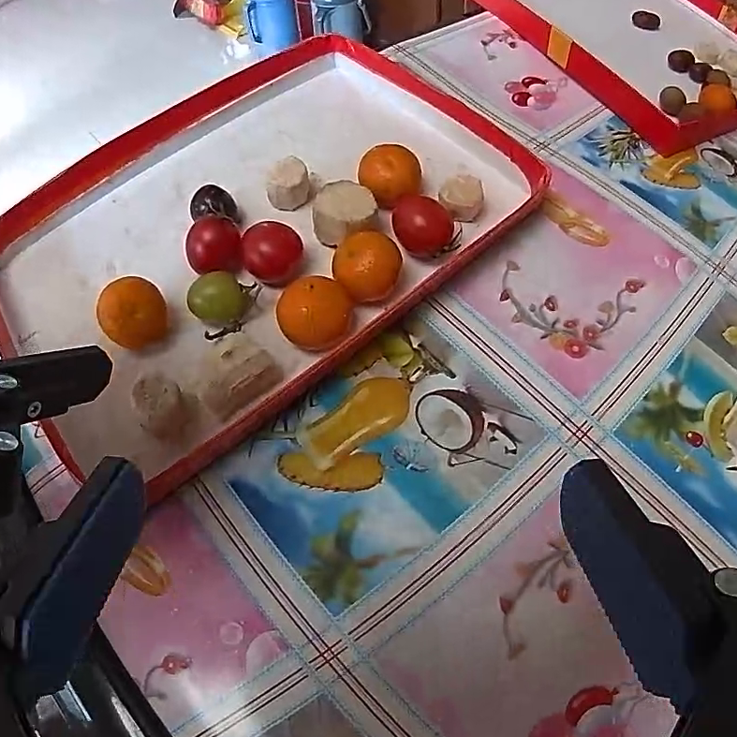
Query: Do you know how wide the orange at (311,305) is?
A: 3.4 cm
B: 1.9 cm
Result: A
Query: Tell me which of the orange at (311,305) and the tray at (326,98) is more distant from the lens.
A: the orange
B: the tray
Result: B
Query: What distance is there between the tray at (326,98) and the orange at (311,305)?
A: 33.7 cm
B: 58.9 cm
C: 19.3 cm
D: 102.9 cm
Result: C
